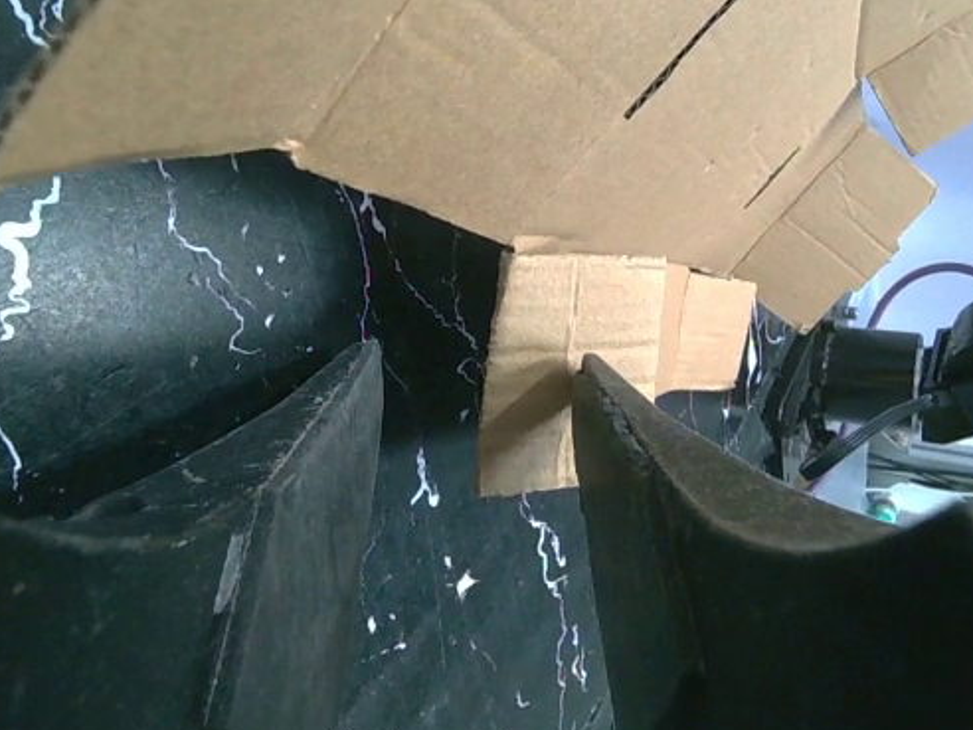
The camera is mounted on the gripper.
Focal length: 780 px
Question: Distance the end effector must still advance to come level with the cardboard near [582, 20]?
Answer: 19 mm.

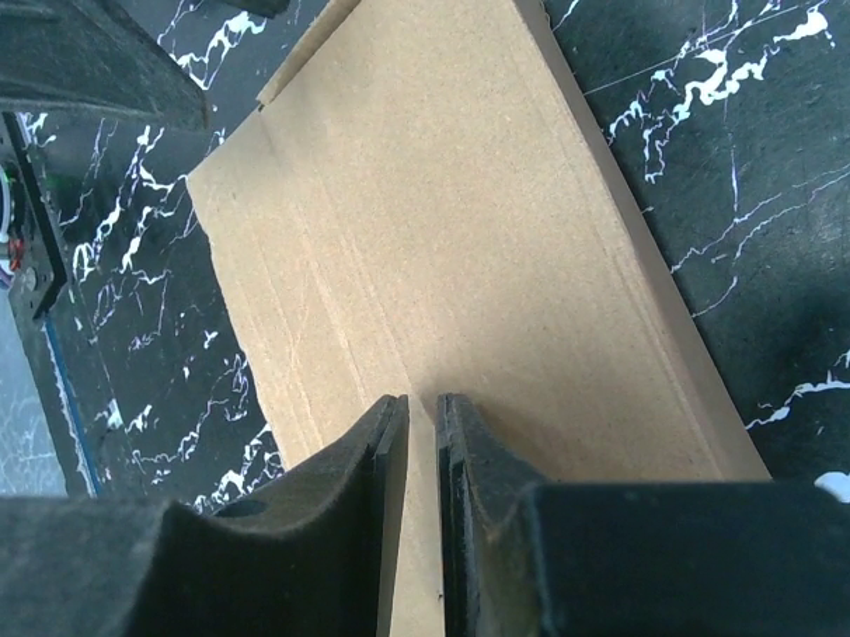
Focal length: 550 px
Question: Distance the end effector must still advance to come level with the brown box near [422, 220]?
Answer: 43 mm.

